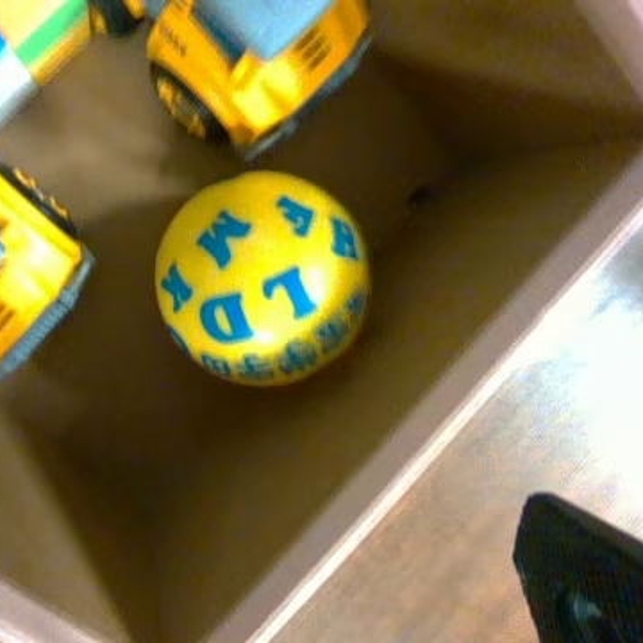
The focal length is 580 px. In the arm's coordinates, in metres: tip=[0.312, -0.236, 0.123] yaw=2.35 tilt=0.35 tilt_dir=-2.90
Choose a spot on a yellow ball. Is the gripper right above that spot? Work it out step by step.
Yellow ball: at (263, 252)
Spot straight below the gripper: (182, 362)
Gap right in the picture: about 0.018 m
Gap up in the picture: about 0.043 m
Picture right, in the arm's axes = (cos(yaw), sin(yaw)) = (cos(2.35), sin(2.35)) = (-0.703, 0.711)
Picture up, in the arm's axes = (-sin(yaw), cos(yaw)) = (-0.711, -0.703)
Move = gap right * picture right + gap up * picture up = 0.018 * (-0.703, 0.711) + 0.043 * (-0.711, -0.703) = (-0.043, -0.017) m
Target = tip + move = (0.312, -0.236) + (-0.043, -0.017) = (0.269, -0.253) m
Length of the move = sqrt((-0.043)^2 + (-0.017)^2) = 0.046 m
Lined up (within 0.02 m)? 0.046 >= 0.02, so no
